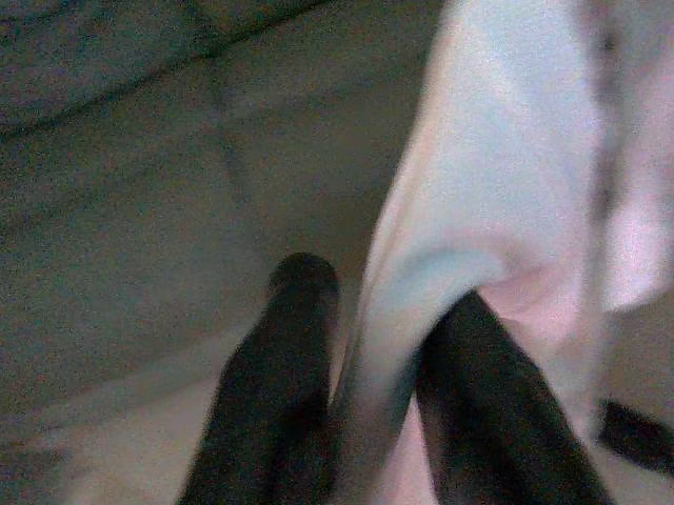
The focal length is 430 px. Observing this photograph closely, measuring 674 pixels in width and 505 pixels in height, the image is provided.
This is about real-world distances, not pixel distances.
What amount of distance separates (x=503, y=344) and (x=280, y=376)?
0.104 ft

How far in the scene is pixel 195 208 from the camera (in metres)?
0.48

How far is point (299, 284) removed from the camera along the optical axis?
0.07m

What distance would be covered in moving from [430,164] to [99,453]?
995mm

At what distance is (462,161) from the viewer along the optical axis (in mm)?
72

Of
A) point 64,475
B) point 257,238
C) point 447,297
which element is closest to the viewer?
point 447,297

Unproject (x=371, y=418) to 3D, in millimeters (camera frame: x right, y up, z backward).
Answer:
(5, -28, -70)

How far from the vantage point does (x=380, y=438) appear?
7.3 cm

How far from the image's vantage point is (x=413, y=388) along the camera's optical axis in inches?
2.79

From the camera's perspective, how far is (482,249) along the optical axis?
0.07 metres

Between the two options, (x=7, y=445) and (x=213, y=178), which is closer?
(x=213, y=178)

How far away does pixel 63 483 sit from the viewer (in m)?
0.82

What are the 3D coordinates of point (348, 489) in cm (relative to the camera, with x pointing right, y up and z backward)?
(0.2, -4.3, -7.7)

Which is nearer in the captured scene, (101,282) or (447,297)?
(447,297)

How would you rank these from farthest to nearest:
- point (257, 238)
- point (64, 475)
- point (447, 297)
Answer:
point (64, 475), point (257, 238), point (447, 297)

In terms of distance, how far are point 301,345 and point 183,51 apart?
0.90 m

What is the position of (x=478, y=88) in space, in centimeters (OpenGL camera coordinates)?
(2.5, 2.9, -7.5)

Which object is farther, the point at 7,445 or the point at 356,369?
the point at 7,445

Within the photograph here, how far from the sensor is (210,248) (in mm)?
470

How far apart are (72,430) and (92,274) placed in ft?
1.93

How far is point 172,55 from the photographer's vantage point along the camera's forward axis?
0.81 metres
